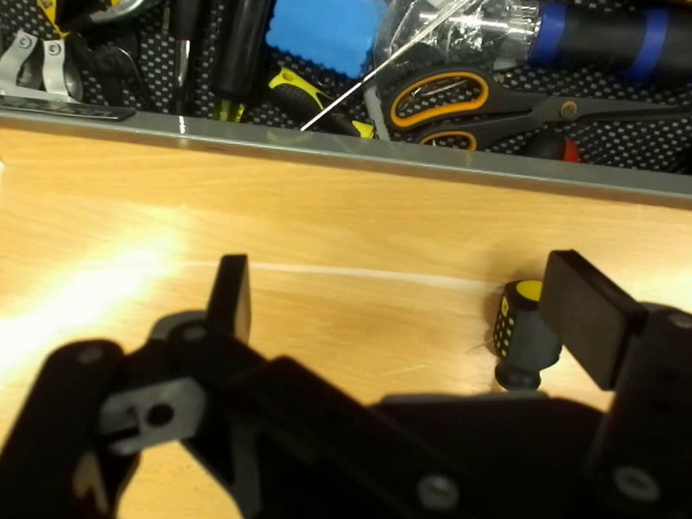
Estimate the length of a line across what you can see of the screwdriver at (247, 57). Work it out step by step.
Physical size ~ 3.6 cm
Edges: (218, 53), (265, 60)
Apparent size = sqrt((265 - 218)**2 + (60 - 53)**2) = 48 px
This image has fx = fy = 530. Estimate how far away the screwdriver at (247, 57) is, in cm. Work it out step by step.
Depth = focal length * physical size / apparent size = 530 * 3.6 / 48 = 39.8 cm
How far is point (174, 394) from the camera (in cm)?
10.1
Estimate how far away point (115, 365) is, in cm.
10.1
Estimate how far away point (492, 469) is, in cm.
7.9
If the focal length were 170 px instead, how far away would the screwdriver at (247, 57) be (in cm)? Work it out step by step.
Depth = focal length * physical size / apparent size = 170 * 3.6 / 48 = 12.8 cm
